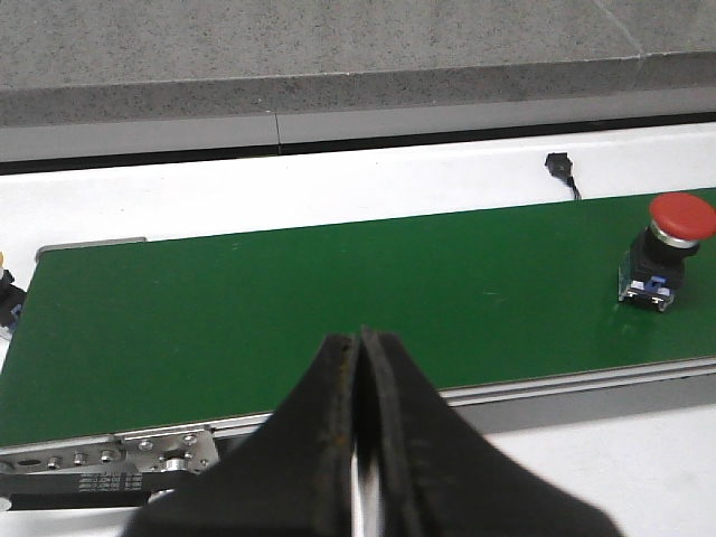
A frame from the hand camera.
Operator: Depth estimate for pixel (417, 49), please. Answer in centimetres.
Robot: Approximately 55.5 centimetres
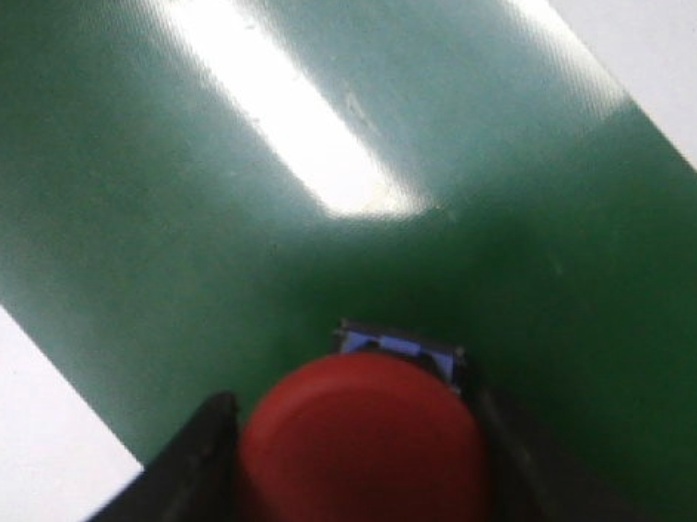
Operator: Depth estimate for pixel (558, 56), please. Answer in centimetres.
Robot: Approximately 17.3 centimetres
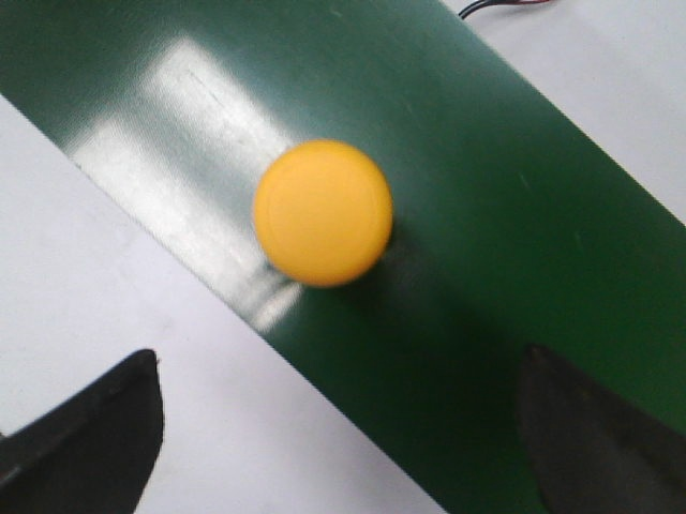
Operator: Depth estimate for pixel (624, 454), please. Answer in centimetres.
Robot: Approximately 7.9 centimetres
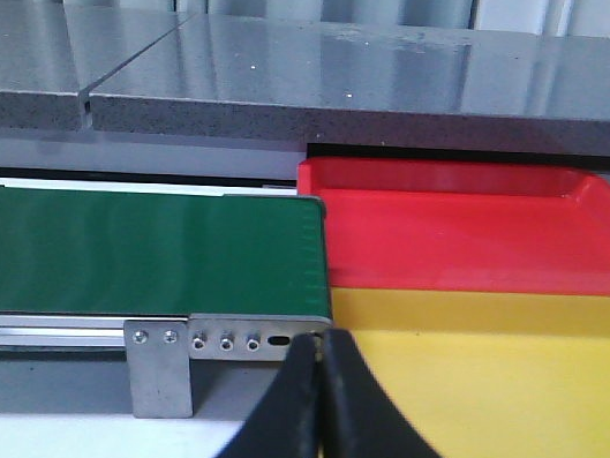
Operator: Depth estimate for pixel (554, 389), please. Answer in centimetres.
Robot: Approximately 36.1 centimetres
